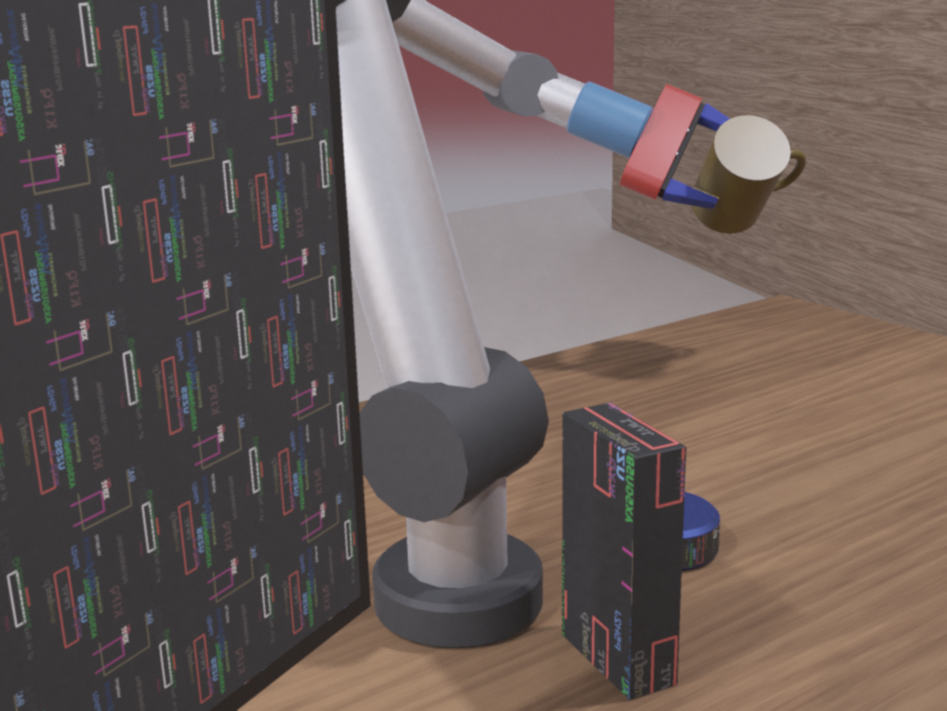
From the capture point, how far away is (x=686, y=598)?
857 millimetres

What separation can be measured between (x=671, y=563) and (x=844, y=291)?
11.882 ft

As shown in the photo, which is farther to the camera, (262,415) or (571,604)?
(571,604)

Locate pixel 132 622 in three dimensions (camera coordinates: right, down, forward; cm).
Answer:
(-13.8, 10.8, 46.5)

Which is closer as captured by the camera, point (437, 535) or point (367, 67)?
point (367, 67)

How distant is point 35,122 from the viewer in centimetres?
39.2

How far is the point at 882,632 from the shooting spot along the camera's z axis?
0.807m

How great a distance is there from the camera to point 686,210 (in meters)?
5.149

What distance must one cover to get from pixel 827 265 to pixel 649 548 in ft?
12.170

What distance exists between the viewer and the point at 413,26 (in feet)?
3.788

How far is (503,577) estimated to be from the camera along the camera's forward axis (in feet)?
2.701

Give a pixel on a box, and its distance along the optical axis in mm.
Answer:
[623,546], 714 mm

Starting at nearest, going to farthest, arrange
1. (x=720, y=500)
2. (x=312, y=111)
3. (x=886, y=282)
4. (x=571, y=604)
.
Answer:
(x=312, y=111) < (x=571, y=604) < (x=720, y=500) < (x=886, y=282)

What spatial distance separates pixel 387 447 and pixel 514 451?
0.088m

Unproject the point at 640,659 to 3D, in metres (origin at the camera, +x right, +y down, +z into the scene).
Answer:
(0.106, 0.193, 0.732)

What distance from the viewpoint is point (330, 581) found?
22.89 inches

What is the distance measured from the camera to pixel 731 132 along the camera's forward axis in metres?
1.204

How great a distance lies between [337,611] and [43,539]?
0.202m
